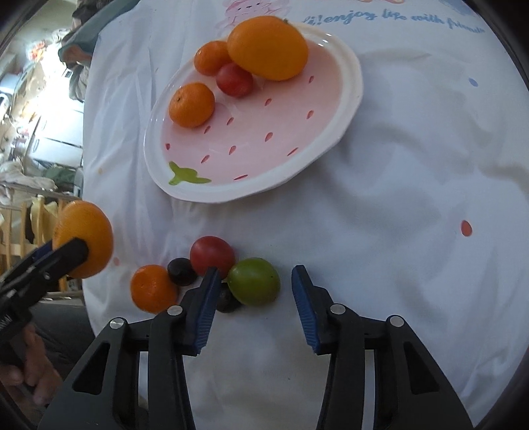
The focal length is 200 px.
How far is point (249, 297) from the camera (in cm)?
11.4
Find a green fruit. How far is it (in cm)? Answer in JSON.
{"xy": [253, 281], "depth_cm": 11.3}
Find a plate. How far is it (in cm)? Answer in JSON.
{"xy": [185, 192], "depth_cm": 13.5}
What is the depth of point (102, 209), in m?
0.20
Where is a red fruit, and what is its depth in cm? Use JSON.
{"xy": [212, 253], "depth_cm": 13.1}
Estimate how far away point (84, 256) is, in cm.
10.2
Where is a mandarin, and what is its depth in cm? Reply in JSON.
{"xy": [152, 288], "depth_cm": 14.1}
